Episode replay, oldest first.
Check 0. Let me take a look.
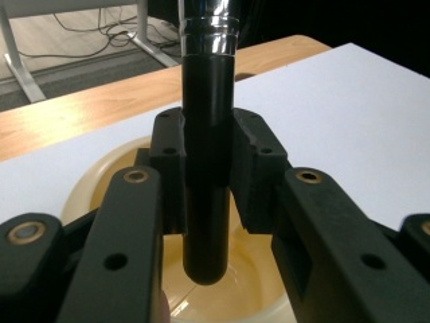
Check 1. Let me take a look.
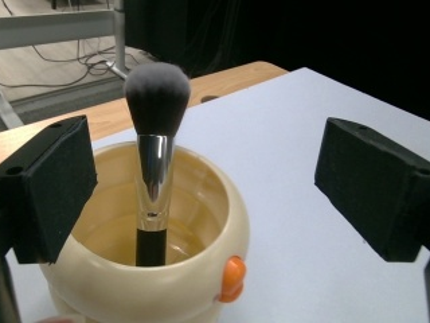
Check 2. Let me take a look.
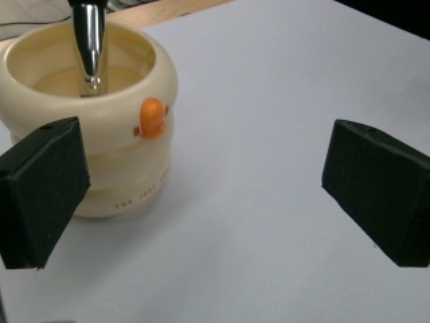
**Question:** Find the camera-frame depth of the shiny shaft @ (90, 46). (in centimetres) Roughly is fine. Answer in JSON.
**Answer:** {"estimate_cm": 15}

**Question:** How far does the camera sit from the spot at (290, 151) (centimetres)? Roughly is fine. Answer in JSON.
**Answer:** {"estimate_cm": 28}

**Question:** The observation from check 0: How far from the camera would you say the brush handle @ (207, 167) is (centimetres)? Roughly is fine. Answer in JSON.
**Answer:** {"estimate_cm": 11}

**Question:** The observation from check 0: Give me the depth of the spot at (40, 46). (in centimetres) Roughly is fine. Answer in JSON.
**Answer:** {"estimate_cm": 169}

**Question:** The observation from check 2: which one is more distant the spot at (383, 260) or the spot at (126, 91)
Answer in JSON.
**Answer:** {"estimate": "spot at (383, 260)"}

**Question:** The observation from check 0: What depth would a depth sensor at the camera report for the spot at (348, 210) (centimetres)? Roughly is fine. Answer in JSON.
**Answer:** {"estimate_cm": 7}

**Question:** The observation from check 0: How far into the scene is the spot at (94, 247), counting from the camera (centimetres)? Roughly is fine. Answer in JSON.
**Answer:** {"estimate_cm": 6}

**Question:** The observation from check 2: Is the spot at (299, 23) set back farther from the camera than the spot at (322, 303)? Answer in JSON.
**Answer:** {"estimate": true}

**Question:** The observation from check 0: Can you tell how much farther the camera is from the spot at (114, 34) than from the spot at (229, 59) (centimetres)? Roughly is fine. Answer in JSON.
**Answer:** {"estimate_cm": 186}

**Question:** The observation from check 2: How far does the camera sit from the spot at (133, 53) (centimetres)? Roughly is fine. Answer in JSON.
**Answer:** {"estimate_cm": 19}

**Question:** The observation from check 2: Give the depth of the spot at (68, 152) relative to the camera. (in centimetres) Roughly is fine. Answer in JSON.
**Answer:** {"estimate_cm": 8}

